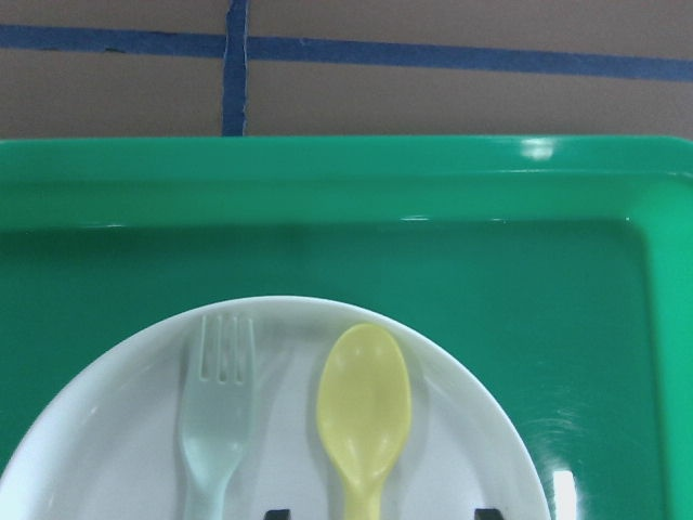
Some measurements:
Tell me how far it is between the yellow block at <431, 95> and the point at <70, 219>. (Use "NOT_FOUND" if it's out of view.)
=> NOT_FOUND
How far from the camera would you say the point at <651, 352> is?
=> 20.0 cm
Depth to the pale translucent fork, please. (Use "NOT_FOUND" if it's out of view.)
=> 17.4 cm
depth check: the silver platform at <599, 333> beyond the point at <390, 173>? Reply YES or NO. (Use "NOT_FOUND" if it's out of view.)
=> NOT_FOUND
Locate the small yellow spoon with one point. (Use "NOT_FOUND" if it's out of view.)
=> <365, 412>
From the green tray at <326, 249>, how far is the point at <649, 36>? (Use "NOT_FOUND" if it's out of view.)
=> 17.0 cm
